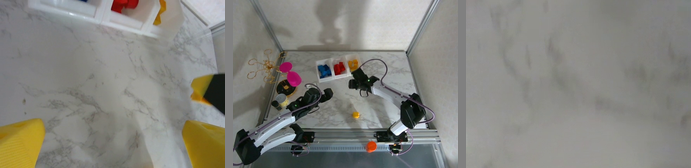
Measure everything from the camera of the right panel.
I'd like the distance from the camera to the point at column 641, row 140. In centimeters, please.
Approx. 20.7 cm
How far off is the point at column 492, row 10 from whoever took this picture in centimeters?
Approx. 23.2 cm
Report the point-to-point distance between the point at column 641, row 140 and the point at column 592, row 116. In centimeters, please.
Approx. 3.6 cm
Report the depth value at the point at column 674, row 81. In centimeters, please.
Approx. 21.1 cm
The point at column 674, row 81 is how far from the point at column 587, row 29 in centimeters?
Approx. 6.9 cm
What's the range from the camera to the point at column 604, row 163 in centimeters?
Approx. 20.7 cm
